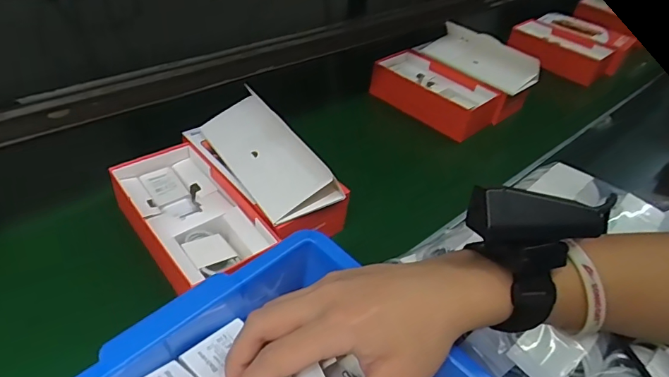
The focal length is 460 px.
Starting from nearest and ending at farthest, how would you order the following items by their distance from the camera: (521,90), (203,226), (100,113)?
(203,226)
(100,113)
(521,90)

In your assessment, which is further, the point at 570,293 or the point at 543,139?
the point at 543,139

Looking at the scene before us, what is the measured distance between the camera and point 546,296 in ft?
0.904

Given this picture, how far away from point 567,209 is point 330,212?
0.245 metres

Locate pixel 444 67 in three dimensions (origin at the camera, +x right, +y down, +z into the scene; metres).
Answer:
(0.171, -0.189, 0.719)

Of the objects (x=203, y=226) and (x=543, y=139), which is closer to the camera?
(x=203, y=226)

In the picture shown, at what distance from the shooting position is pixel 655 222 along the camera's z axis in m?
0.412

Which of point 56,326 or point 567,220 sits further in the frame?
point 56,326

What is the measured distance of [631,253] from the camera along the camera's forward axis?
30.3 centimetres

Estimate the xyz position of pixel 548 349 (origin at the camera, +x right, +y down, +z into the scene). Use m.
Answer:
(0.146, 0.109, 0.314)

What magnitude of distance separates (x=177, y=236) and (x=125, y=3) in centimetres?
78.0

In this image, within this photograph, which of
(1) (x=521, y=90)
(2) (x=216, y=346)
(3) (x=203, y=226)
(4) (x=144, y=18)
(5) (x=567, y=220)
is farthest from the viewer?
(4) (x=144, y=18)

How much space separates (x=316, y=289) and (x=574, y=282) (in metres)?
0.159

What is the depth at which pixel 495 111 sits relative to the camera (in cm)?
68.0

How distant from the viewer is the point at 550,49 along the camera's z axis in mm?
849

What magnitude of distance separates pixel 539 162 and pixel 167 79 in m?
0.537

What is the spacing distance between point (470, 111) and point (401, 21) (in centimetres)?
33.0

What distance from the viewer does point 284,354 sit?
0.822 feet

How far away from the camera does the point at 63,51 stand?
0.993 metres

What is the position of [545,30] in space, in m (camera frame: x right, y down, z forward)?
(0.441, -0.331, 0.962)

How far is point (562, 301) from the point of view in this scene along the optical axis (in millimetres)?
297

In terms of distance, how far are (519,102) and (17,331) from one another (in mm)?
797

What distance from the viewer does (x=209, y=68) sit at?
0.719 meters
